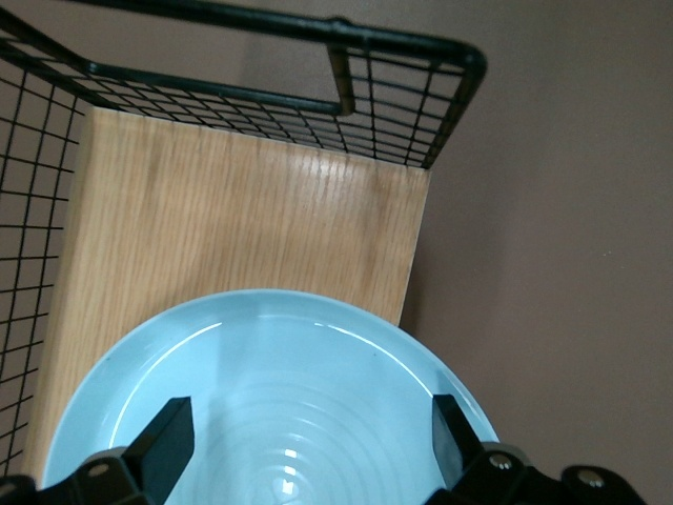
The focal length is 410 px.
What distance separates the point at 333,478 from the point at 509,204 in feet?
0.793

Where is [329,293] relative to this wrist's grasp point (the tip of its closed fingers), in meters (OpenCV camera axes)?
(0.007, -0.044, 0.003)

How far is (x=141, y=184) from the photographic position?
17.4 centimetres

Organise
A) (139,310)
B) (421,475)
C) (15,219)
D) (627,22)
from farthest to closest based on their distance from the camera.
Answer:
1. (15,219)
2. (627,22)
3. (139,310)
4. (421,475)

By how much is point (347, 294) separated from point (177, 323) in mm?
67

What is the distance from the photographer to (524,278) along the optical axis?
0.316 meters

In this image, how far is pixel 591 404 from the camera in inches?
12.33

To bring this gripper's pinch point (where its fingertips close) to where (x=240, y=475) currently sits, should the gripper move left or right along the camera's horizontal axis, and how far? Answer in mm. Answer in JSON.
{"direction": "left", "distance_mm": 29}

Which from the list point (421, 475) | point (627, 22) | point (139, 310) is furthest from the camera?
point (627, 22)

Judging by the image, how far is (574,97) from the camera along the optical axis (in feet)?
1.013

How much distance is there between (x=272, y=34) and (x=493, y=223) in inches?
10.74

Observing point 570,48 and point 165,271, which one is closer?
point 165,271

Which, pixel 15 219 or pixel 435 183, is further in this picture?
pixel 15 219

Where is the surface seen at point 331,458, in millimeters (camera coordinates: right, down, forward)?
(-3, 81, 160)

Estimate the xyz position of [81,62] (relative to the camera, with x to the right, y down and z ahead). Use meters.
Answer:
(-0.085, -0.063, 0.132)

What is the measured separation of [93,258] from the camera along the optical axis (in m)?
0.176

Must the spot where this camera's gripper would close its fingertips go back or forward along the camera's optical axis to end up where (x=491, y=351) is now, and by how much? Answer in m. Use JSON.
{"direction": "forward", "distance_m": 0.156}

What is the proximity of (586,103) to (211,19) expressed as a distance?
319 millimetres

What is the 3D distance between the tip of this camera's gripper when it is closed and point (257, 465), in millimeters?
34

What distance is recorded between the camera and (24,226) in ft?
0.874

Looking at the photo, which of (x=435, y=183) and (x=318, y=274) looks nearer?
(x=318, y=274)

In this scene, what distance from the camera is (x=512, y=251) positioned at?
1.037ft

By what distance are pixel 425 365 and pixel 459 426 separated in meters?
0.027

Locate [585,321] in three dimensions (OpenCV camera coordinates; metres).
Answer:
(0.190, 0.052, 0.312)

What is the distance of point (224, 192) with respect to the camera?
0.171m

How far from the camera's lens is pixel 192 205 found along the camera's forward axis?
0.564 ft

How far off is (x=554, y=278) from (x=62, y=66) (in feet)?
1.071
